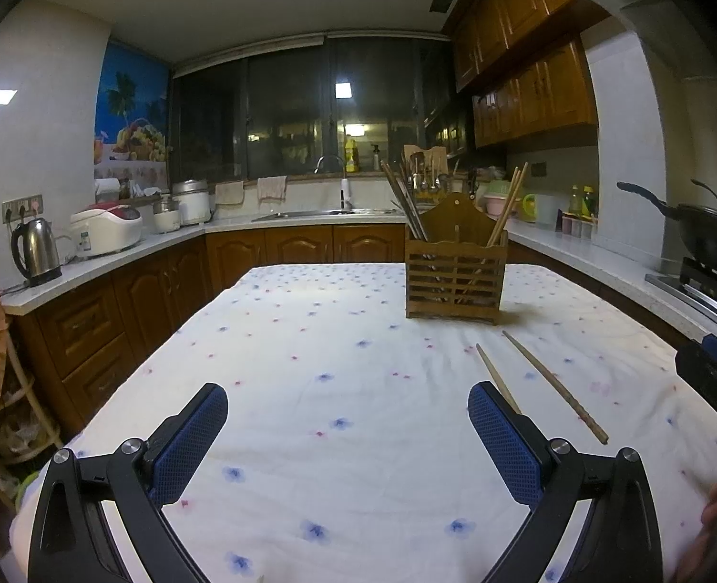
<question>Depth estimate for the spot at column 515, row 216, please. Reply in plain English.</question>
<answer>The depth is 1.55 m.</answer>
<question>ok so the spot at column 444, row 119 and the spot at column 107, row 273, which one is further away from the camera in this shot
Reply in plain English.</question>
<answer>The more distant is the spot at column 444, row 119.</answer>
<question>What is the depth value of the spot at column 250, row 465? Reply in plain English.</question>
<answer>About 0.18 m from the camera.</answer>
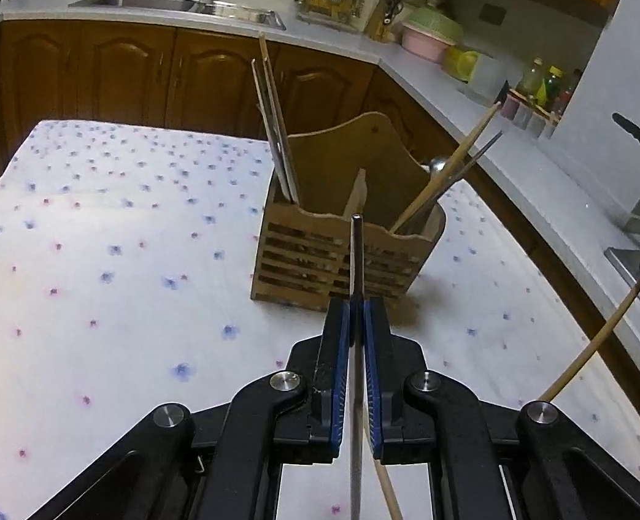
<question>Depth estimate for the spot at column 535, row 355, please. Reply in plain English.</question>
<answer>The depth is 0.39 m.</answer>
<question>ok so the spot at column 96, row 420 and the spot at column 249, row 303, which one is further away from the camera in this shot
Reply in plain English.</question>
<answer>The more distant is the spot at column 249, row 303.</answer>
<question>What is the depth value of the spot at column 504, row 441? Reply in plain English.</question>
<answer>About 0.07 m from the camera.</answer>
